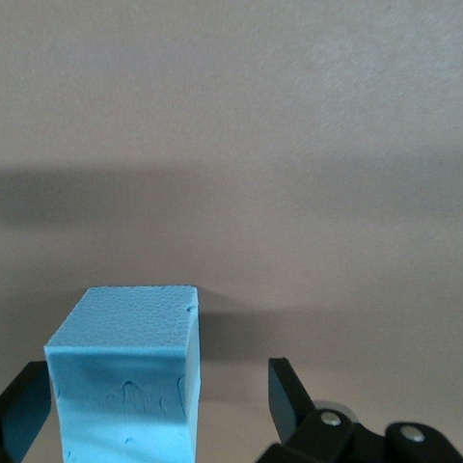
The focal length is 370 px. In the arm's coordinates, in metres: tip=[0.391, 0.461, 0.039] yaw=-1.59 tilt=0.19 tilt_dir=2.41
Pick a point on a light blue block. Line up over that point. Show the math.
Light blue block: pixel (126, 376)
Spot straight below the gripper: (160, 368)
Offset right in the picture ≈ -0.005 m
Offset up in the picture ≈ 0.018 m, ignoring height (the point only appears below the landing spot because of the viewpoint)
Picture right, in the arm's axes = (cos(yaw), sin(yaw)) = (cos(-1.59), sin(-1.59)) = (-0.019, -1.000)
Picture up, in the arm's axes = (-sin(yaw), cos(yaw)) = (1.000, -0.019)
Move = offset right × picture right + offset up × picture up = -0.005 × (-0.019, -1.000) + 0.018 × (1.000, -0.019) = (0.018, 0.005) m
Goal = tip + move = (0.391, 0.461) + (0.018, 0.005) = (0.409, 0.466) m
Length of the move = √(0.018² + 0.005²) = 0.019 m
Lined up already (within 0.02 m)? 0.019 < 0.02, so yes
